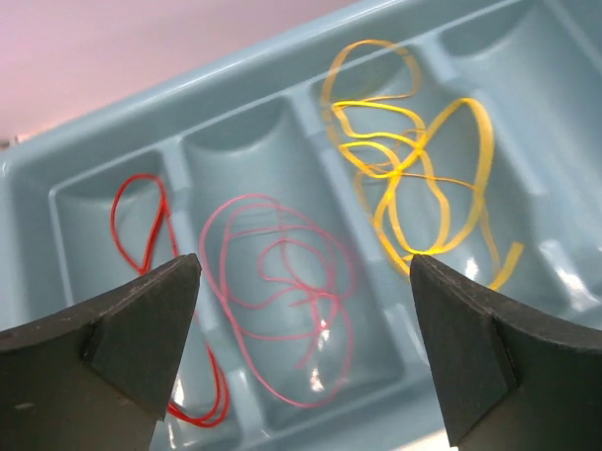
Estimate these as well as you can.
Query: How far forward until the jaws are level with the blue tray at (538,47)?
[1] 0.06 m [2] 0.12 m [3] 0.03 m [4] 0.26 m
Result: [4]
Query: Could you tell me how far to the left or right the blue tray is from the fingers?
[1] 0.21 m right [2] 0.21 m left
Result: [1]
